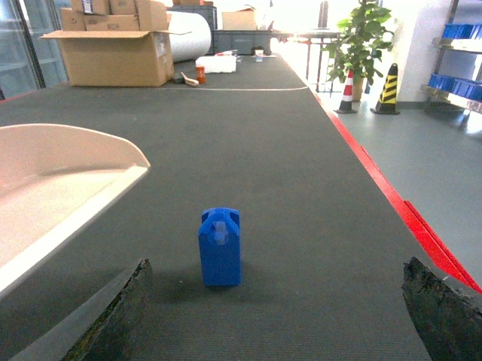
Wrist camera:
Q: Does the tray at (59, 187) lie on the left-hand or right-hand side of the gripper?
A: Left.
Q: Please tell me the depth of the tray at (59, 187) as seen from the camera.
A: 13.5 in.
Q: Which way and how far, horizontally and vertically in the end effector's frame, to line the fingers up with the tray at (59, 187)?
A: Left 8.9 in / down 4.1 in.
